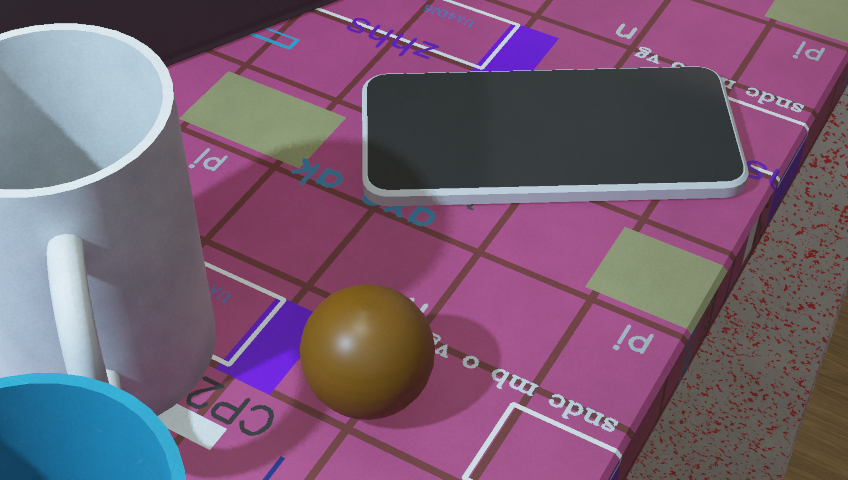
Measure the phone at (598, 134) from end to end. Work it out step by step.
Actual size ≈ 14.3 cm
Opposite edges: (362, 140), (737, 131)
Size in pixels = √((737 - 362)² + (140 - 131)²) = 375 px
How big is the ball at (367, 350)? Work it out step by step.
Actual size ≈ 4.2 cm
Opposite edges: (367, 284), (367, 419)
Size in pixels = 419 - 284 = 135 px
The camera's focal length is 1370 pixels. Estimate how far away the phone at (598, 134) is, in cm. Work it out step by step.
Depth = focal length · actual size / size in pixels = 1370 · 14.3 / 375 = 52.2 cm
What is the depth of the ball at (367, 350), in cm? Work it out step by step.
Depth = focal length · actual size / size in pixels = 1370 · 4.2 / 135 = 42.6 cm
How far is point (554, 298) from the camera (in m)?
0.479
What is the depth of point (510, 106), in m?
0.536
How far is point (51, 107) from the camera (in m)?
0.432
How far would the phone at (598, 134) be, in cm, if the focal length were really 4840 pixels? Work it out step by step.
Depth = focal length · actual size / size in pixels = 4840 · 14.3 / 375 = 184.6 cm
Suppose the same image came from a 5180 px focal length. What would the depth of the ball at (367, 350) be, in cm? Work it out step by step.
Depth = focal length · actual size / size in pixels = 5180 · 4.2 / 135 = 161.2 cm
